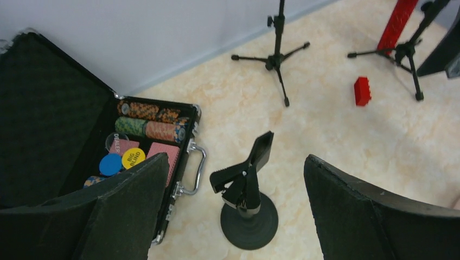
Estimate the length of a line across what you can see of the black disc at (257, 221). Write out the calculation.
True size: about 10.5 cm
Opposite edges: (223, 232), (277, 215)
Apparent size = sqrt((277 - 223)^2 + (232 - 215)^2) = 57 px
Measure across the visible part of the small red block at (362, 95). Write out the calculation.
True size: about 6.9 cm
Opposite edges: (361, 77), (364, 106)
Apparent size = sqrt((364 - 361)^2 + (106 - 77)^2) = 29 px
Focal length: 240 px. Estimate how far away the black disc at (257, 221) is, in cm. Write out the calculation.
Distance from the camera = focal length * true size / apparent size = 240 * 10.5 / 57 = 44.2 cm
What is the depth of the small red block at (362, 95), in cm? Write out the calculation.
Distance from the camera = focal length * true size / apparent size = 240 * 6.9 / 29 = 57.1 cm
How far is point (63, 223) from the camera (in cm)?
5.9
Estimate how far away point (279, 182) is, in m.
0.479
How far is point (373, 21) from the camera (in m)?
0.669
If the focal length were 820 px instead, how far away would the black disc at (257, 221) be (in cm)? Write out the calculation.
Distance from the camera = focal length * true size / apparent size = 820 * 10.5 / 57 = 151.1 cm
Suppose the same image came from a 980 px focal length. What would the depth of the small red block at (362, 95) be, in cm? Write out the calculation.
Distance from the camera = focal length * true size / apparent size = 980 * 6.9 / 29 = 233.2 cm
